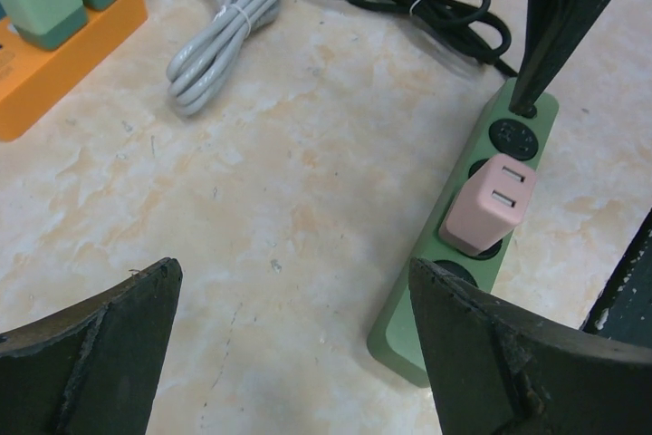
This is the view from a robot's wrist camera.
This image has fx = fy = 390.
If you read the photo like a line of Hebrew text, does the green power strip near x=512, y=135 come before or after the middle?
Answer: before
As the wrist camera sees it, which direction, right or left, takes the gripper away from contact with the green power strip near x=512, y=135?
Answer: left
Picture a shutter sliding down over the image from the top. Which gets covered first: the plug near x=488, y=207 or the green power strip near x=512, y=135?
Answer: the green power strip
